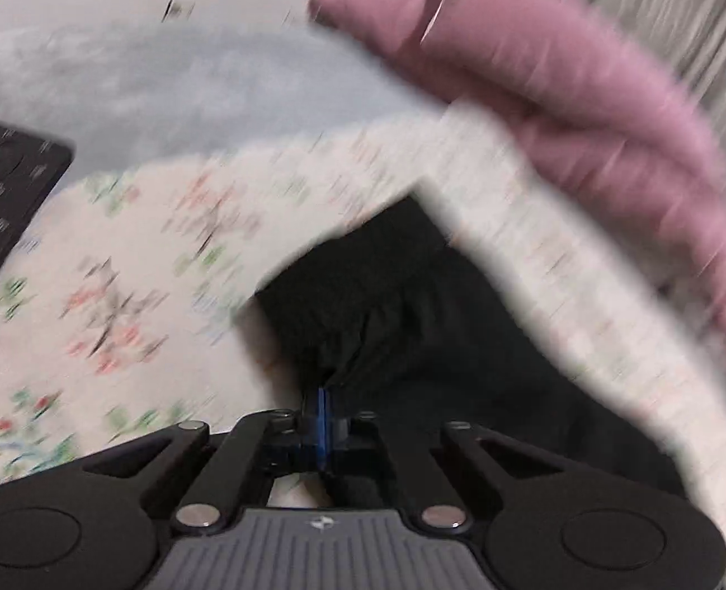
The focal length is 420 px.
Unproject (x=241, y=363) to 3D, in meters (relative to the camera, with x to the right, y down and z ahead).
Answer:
(-0.057, 0.032, 0.189)

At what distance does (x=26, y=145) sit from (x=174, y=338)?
15.9 cm

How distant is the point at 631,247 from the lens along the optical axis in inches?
23.53

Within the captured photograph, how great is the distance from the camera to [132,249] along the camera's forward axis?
0.194m

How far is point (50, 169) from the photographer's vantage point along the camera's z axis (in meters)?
0.180

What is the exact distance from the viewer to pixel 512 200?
47.9 centimetres

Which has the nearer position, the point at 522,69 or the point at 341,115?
the point at 341,115

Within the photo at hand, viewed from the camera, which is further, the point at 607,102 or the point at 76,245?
the point at 607,102

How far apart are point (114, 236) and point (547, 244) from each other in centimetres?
43.4

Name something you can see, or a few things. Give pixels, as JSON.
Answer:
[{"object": "pants", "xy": [419, 319]}]

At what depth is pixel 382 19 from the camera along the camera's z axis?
603 millimetres

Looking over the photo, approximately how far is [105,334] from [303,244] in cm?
13.4

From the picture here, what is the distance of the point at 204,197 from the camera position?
244 mm

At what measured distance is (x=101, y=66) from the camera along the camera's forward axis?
26.1 centimetres

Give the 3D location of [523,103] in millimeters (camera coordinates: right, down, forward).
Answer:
(273, -316, 612)

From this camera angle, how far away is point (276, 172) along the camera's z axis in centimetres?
29.7

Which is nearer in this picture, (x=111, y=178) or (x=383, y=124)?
(x=111, y=178)

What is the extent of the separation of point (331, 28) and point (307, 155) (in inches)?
18.29
